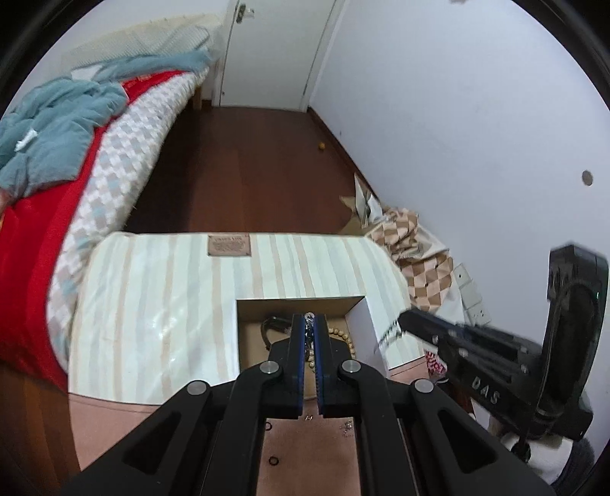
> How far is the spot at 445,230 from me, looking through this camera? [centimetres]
about 86.1 cm
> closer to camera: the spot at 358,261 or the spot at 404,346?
the spot at 404,346
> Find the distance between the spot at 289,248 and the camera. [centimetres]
about 41.8 cm
